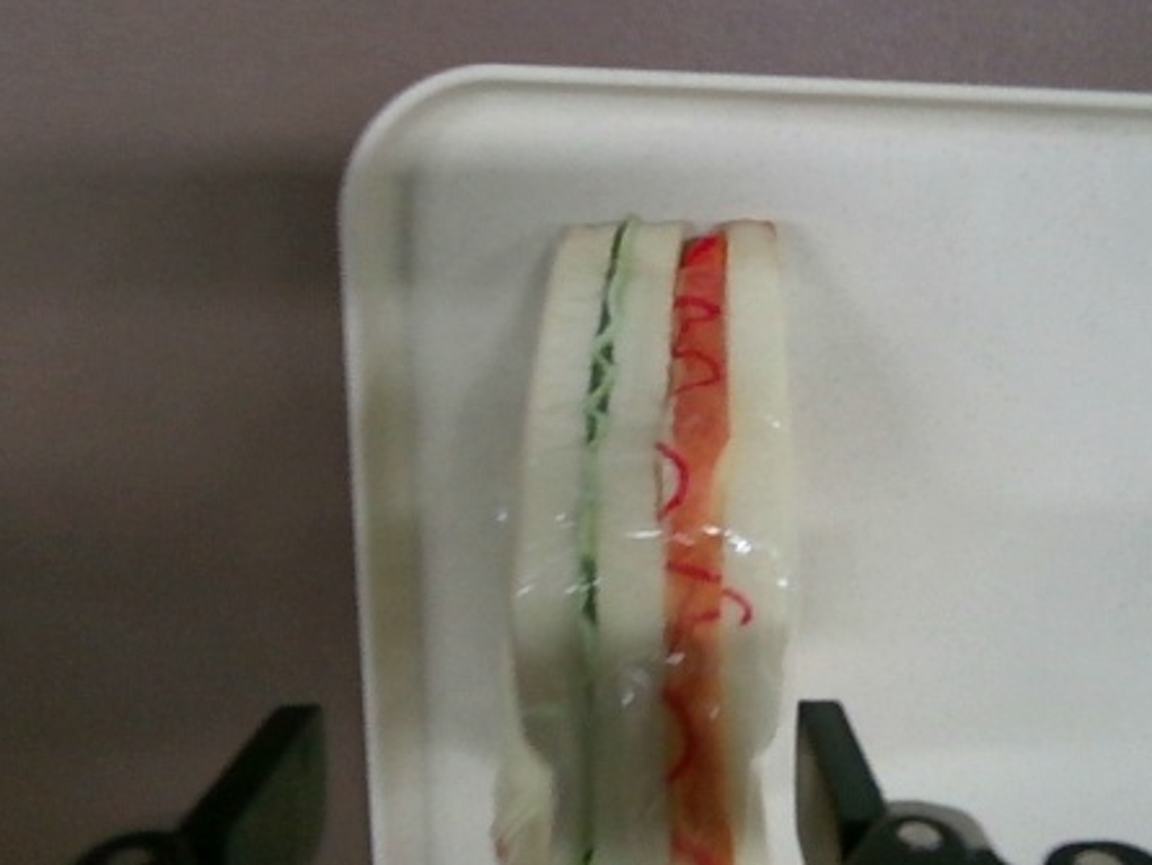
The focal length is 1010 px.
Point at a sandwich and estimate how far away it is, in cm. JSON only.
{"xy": [643, 581], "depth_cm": 16.0}
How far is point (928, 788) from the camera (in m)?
0.27
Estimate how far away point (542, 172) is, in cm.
23.1
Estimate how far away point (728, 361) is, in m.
0.18
